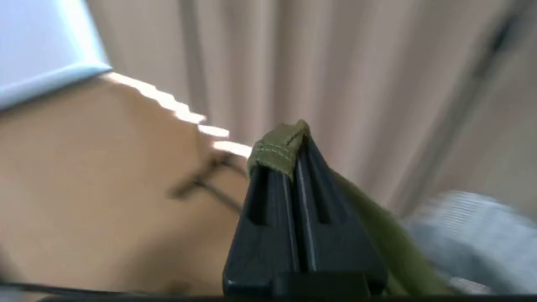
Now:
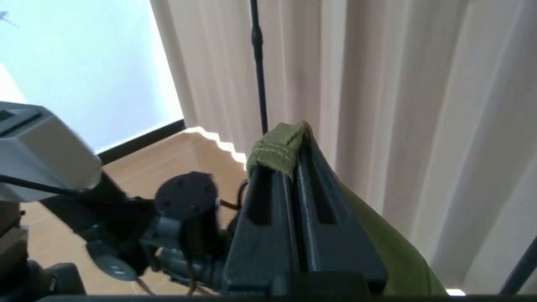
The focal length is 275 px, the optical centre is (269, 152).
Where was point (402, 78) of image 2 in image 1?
[332, 14]
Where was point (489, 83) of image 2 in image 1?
[405, 21]
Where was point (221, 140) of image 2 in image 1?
[150, 85]
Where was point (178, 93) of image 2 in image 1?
[94, 29]
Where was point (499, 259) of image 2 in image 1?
[400, 184]
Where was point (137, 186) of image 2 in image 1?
[50, 136]
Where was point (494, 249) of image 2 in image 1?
[397, 176]
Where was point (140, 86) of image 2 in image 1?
[42, 16]
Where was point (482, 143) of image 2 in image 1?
[395, 80]
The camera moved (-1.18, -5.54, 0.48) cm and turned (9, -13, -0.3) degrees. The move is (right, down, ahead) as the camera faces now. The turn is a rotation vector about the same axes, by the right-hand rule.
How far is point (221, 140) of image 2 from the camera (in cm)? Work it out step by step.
In image 1: (150, 85)
Lens distortion: small
Corrected for the turn = (150, 85) rotated by (-9, 13, 0.3) degrees = (221, 132)
Disparity in y = 132 − 140 = -8 px, too small to triangulate
Depth ≈ 183.2 cm
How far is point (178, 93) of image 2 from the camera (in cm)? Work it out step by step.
In image 1: (94, 29)
Lens distortion: small
Corrected for the turn = (94, 29) rotated by (-9, 13, 0.3) degrees = (179, 87)
Disparity in y = 87 − 93 = -6 px, too small to triangulate
Depth ≈ 193.0 cm
